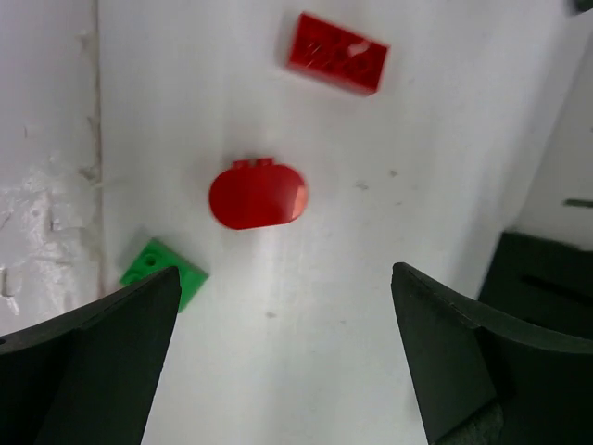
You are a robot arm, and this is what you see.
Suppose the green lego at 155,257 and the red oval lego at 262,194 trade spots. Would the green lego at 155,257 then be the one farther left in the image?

no

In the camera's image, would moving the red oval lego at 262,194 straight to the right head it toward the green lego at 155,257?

no

